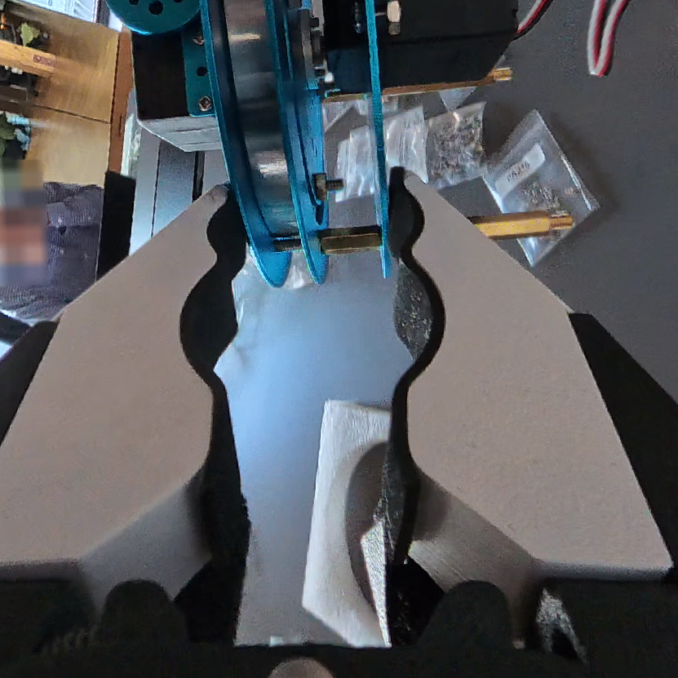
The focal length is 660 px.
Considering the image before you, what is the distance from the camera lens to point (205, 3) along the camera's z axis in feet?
0.35

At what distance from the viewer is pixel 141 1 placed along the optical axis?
132mm

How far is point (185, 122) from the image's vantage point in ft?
0.47

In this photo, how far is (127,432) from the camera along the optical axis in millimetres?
79

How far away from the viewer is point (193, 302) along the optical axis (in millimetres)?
98

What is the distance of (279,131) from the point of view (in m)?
0.13

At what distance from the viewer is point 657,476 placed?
0.247 feet

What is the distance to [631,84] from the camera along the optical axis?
25.8 cm

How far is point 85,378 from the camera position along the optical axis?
0.09 metres

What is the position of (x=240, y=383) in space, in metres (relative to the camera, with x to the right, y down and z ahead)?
(-0.076, 0.027, 0.502)
